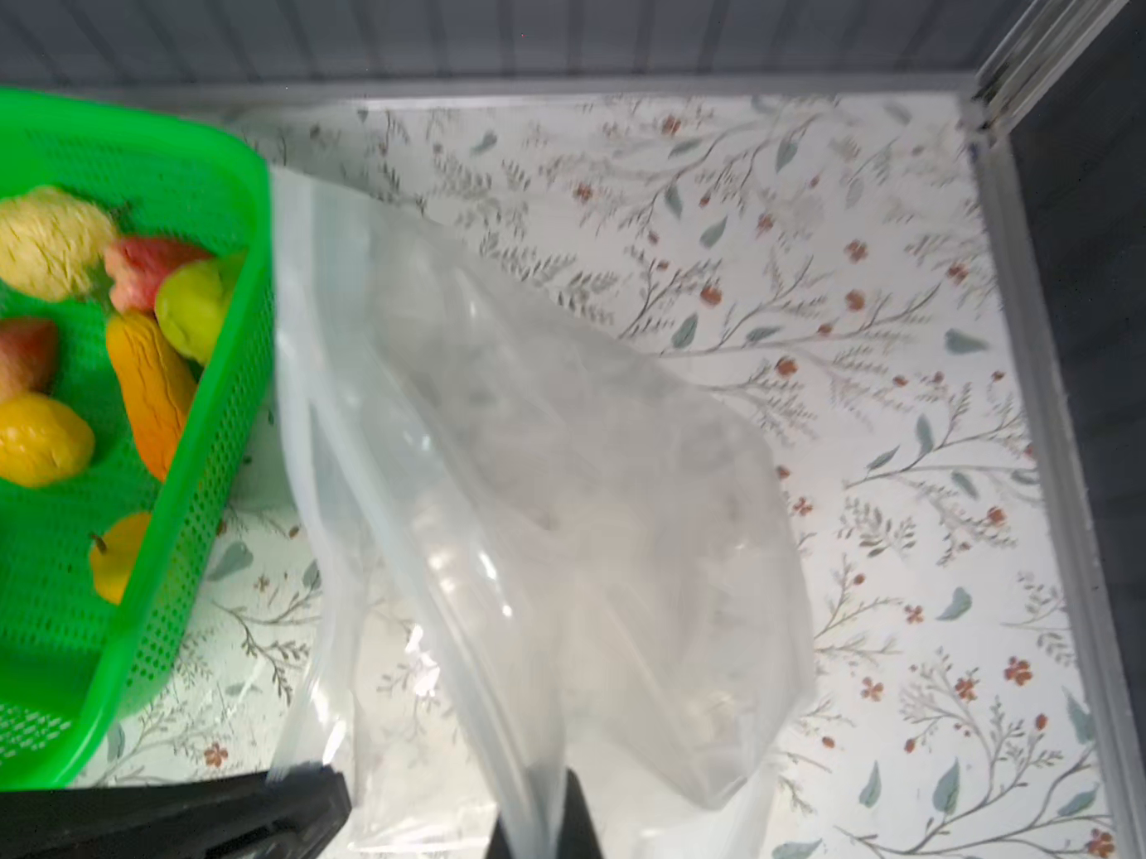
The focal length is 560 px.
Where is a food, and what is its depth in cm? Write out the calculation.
Pixel: (36, 440)
Edges: (18, 483), (52, 399)
Apparent size = √((52 - 18)² + (483 - 399)²) = 91 px
True size ≈ 5.5 cm
Depth = focal length × true size / apparent size = 560 × 5.5 / 91 = 33.8 cm
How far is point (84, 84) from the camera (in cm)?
49.7
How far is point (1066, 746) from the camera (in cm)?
34.2
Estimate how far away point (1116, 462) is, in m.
0.398
